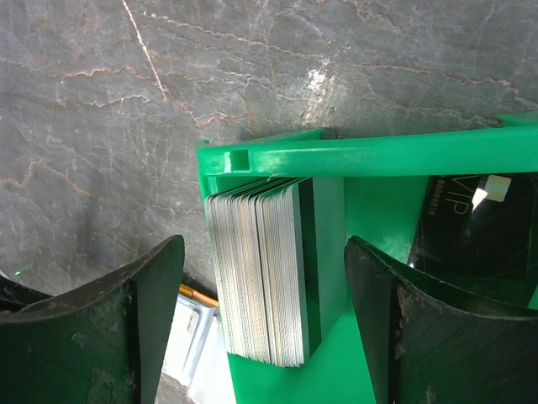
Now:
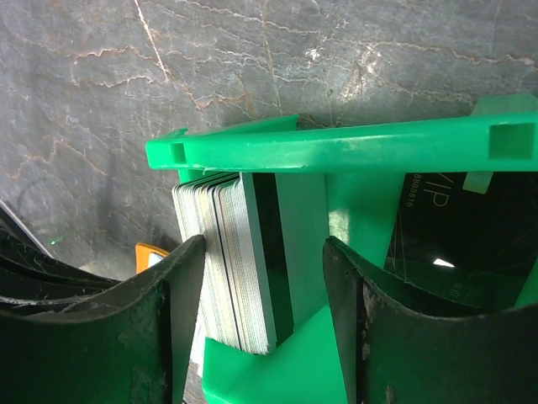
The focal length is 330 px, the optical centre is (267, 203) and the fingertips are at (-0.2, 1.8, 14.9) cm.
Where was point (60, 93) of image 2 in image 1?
[41, 113]
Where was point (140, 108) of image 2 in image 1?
[135, 127]
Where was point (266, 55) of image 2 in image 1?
[269, 76]
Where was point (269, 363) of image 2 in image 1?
[301, 375]
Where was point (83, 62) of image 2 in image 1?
[71, 82]
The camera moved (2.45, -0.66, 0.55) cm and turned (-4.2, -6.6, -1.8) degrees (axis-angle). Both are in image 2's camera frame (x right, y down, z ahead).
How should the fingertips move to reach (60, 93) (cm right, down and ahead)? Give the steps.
Same point in image 1: (41, 113)
Lens distortion: small
Corrected for the turn = (41, 113) rotated by (4.2, 6.6, 1.8) degrees = (92, 87)
Disparity in x = 92 − 60 = 32 px
Pixels from centre = 92 − 267 = -175 px
Depth = (focal length × move right − pixels from centre × move ahead) ÷ disparity = (330 × 2.45 − (-175) × 0.55) ÷ 32 = (808.5 − (-96.25)) ÷ 32 = 904.75 ÷ 32 = 28.3 cm
Right of the camera ≈ -18.0 cm
Down from the camera ≈ -9.5 cm
Offset = (right, down, depth) − fingertips = (-18.0, -9.5, 28.3) − (-0.2, 1.8, 14.9) = (-17.8, -11.3, 13.4) cm
Between the fingers? no
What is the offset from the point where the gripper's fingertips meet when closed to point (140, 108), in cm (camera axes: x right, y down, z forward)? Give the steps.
Same point in image 1: (135, 127)
Lens distortion: small
Corrected for the turn = (135, 127) rotated by (4.2, 6.6, 1.8) degrees = (178, 101)
Disparity in x = 178 − 140 = 38 px
Pixels from centre = 178 − 267 = -89 px
Depth = (focal length × move right − pixels from centre × move ahead) ÷ disparity = (330 × 2.45 − (-89) × 0.55) ÷ 38 = (808.5 − (-48.95)) ÷ 38 = 857.45 ÷ 38 = 22.6 cm
Right of the camera = (x − centre x) × depth ÷ focal length = (140 − 267) × 22.6 ÷ 330 = -8.7 cm
Down from the camera = (y − centre y) × depth ÷ focal length = (108 − 203) × 22.6 ÷ 330 = -6.5 cm
Offset = (right, down, depth) − fingertips = (-8.7, -6.5, 22.6) − (-0.2, 1.8, 14.9) = (-8.5, -8.3, 7.7) cm
Between the fingers? no
